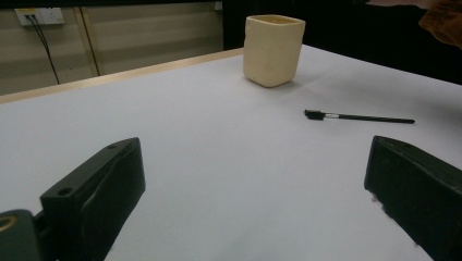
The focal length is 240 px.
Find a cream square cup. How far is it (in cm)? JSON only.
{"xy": [275, 30], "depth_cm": 37.1}
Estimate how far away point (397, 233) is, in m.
0.196
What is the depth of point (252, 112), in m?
0.355
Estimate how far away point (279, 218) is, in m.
0.204
